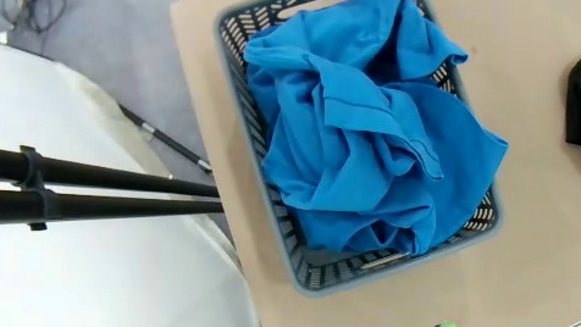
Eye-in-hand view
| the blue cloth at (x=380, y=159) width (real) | 199 millimeters |
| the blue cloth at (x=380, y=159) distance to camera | 380 millimeters |
